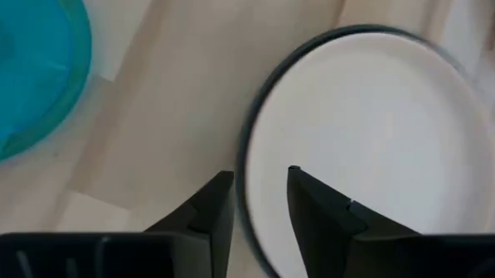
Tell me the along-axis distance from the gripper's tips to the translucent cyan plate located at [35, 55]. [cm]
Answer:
9.4 cm
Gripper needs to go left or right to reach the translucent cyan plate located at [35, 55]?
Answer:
left
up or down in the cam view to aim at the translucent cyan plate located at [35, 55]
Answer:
up
